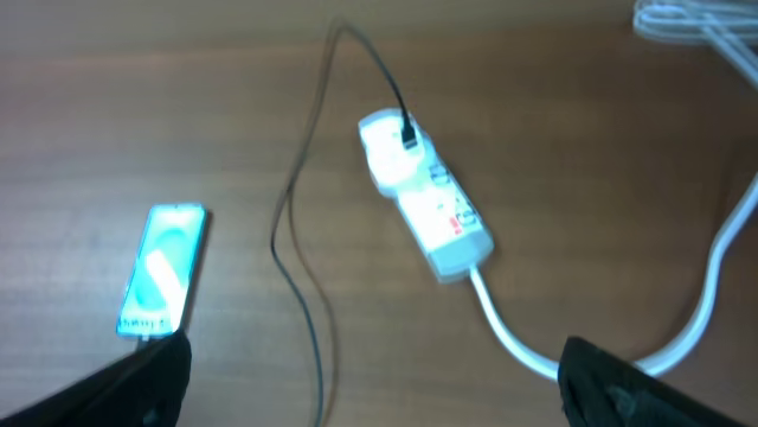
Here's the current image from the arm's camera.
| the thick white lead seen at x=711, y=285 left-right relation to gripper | Right |
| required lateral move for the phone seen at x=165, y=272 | Left |
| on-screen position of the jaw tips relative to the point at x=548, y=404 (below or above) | Above |
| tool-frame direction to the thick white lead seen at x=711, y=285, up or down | Down |
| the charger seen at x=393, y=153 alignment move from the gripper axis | Right by 1.7 cm, down by 3.8 cm |
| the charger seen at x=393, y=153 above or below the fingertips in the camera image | Above |
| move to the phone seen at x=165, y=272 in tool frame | Left by 22.8 cm, down by 15.8 cm, forward by 27.4 cm |
